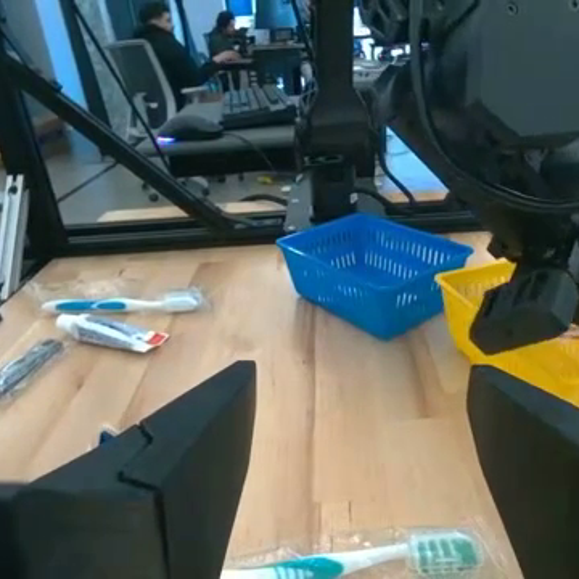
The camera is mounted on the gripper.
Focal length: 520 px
| distance, fingertips to the toothpaste tube located at (97, 330) (millimetres) | 407 |
| fingertip advance needed to reach the toothbrush located at (441, 554) (millimetres) | 93 |
| gripper-frame vertical shift to the toothbrush located at (441, 554) (millimetres; count up as positive) | -148 |
